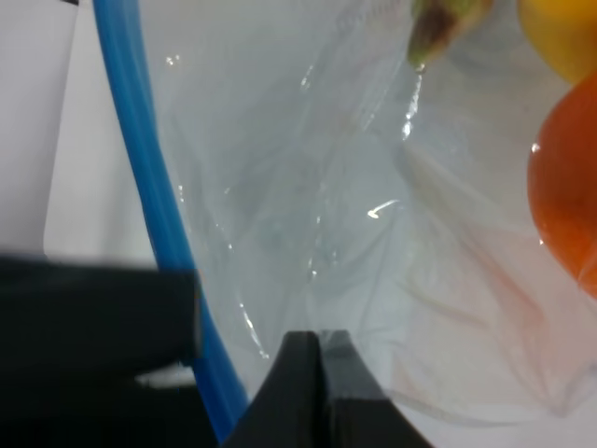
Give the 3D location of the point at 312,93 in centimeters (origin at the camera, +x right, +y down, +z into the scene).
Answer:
(0.9, -8.0, 33.7)

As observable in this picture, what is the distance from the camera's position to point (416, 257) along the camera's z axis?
10.86 inches

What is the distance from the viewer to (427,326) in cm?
26.4

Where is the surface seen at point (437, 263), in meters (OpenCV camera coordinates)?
(0.067, 0.017, 0.268)

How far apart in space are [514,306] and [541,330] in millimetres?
15

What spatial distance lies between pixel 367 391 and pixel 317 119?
0.847 feet

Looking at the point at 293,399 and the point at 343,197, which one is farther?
the point at 343,197

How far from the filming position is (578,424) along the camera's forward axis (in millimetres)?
213

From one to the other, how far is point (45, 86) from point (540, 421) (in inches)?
21.88

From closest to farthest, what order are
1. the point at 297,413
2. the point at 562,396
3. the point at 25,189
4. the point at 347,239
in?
the point at 297,413 < the point at 562,396 < the point at 347,239 < the point at 25,189

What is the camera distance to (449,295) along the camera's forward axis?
0.261m

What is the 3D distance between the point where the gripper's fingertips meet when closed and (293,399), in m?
0.032

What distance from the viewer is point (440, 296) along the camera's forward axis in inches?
10.36

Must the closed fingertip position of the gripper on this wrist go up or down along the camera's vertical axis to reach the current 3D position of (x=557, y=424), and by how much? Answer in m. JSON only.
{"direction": "down", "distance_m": 0.045}

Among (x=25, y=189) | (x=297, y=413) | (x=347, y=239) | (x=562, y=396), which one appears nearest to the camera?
(x=297, y=413)

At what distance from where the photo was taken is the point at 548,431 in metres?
0.221

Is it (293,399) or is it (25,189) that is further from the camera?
(25,189)

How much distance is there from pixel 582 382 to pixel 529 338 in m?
0.025

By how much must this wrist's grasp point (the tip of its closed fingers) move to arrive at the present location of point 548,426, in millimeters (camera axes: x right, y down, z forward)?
(93, 47, 102)

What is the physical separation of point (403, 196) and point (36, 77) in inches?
18.16

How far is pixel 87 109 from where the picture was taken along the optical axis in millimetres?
568

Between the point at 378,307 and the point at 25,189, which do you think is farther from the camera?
the point at 25,189

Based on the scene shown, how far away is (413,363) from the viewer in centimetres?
26.5

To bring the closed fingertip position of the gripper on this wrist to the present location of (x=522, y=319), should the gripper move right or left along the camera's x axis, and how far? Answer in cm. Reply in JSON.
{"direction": "right", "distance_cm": 8.9}

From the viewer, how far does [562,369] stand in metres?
0.219

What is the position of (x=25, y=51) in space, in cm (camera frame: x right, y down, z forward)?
(-27.8, -18.0, 58.3)

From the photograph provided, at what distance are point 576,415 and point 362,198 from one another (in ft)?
0.468
